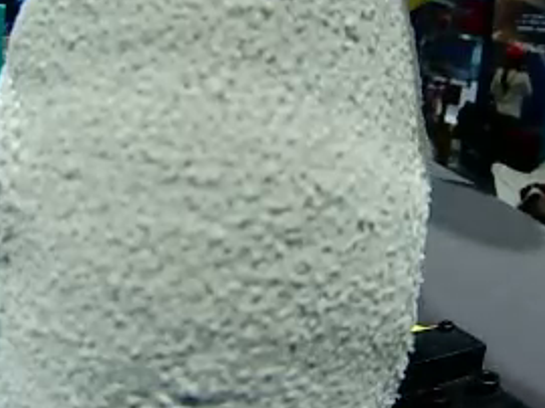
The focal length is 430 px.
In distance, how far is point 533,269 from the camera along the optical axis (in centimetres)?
25.3

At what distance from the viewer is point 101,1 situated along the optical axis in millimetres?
45

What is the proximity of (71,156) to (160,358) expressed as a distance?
0.088ft

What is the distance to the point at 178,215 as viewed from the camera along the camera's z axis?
0.158 feet

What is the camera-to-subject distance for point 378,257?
2.21 inches

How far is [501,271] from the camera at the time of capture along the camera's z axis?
0.246m

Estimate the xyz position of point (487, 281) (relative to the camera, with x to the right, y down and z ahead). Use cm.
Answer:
(13.1, 4.9, 23.2)

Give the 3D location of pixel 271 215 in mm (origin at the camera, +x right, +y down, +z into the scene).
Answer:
(0, 1, 51)

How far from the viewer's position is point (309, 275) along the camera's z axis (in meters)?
0.053

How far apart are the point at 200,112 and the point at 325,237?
2.2cm

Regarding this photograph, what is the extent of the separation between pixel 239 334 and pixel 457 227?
0.987 ft

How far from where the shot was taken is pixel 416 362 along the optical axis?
0.079 metres

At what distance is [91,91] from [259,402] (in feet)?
0.146

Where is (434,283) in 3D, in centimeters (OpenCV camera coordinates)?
(9.1, 4.5, 22.3)

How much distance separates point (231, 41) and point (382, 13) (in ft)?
0.078

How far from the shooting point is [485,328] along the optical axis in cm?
18.5

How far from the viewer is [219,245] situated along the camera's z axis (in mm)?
49
